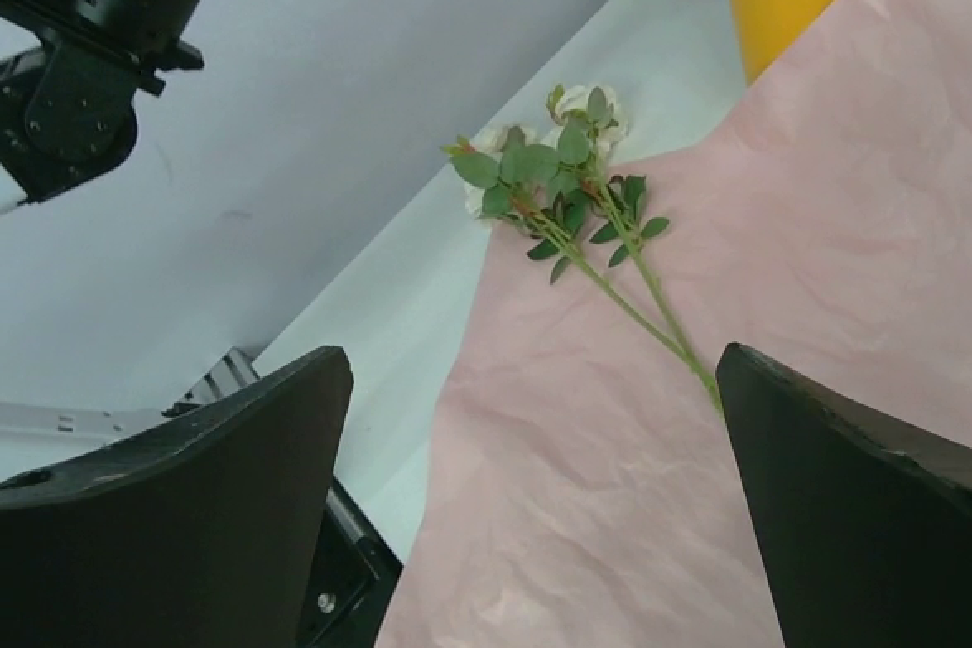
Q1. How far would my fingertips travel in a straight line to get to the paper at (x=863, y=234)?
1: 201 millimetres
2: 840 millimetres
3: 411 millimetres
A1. 3

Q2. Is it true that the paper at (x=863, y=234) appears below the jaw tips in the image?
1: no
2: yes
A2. 1

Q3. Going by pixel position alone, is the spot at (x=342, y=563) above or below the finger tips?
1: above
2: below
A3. 2

